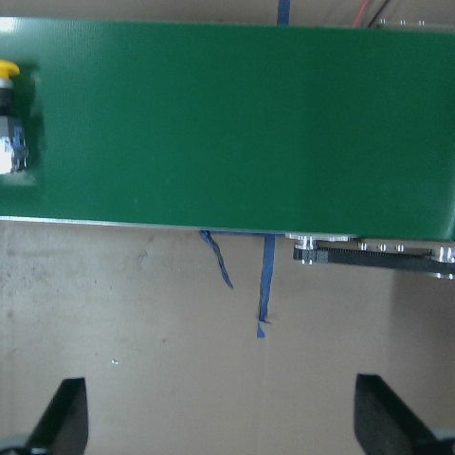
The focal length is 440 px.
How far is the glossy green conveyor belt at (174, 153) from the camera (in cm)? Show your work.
True size ~ 14.9 cm
Opposite edges: (171, 225), (180, 25)
Size in pixels = sqrt((180 - 171)**2 + (225 - 25)**2) = 200 px
Depth = focal length * true size / size in pixels = 440 * 14.9 / 200 = 32.8 cm
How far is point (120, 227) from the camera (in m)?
0.41
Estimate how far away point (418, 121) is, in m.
0.33
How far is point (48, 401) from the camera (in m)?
0.44
